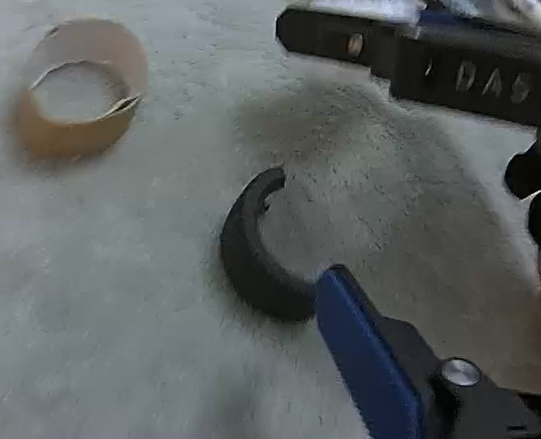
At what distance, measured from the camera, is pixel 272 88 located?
0.218 metres

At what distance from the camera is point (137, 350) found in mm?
135

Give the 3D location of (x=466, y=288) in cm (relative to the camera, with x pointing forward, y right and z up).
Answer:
(20.1, 8.5, -3.2)

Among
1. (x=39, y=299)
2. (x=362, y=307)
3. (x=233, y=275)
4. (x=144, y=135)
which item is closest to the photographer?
(x=362, y=307)

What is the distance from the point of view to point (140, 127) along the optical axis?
177 mm

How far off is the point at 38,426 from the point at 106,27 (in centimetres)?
14.1

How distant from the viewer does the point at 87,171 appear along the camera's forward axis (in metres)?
0.158

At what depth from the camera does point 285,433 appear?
13.9 cm

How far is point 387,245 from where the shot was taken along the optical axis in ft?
0.641

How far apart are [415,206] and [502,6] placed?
220 mm

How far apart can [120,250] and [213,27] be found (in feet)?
0.429

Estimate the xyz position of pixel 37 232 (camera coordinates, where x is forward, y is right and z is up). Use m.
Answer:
(0.140, -0.070, -0.006)

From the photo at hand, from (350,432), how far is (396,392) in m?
0.073

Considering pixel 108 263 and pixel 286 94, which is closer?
pixel 108 263

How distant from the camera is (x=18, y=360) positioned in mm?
119

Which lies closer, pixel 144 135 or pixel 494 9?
pixel 144 135

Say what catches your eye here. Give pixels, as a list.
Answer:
- tape ring [68, 145]

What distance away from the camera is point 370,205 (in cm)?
20.3
